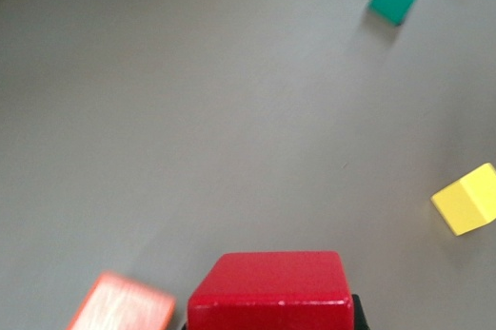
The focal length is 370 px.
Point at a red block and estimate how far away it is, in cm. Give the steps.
Position in the image: (271, 313)
Edges: (188, 324), (352, 324)
Apparent size = 352 - 188 = 164 px
True size ≈ 4.9 cm
Depth = focal length * true size / apparent size = 370 * 4.9 / 164 = 11.1 cm
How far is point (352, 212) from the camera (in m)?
0.358
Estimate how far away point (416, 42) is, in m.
0.507
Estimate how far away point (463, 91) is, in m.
0.493
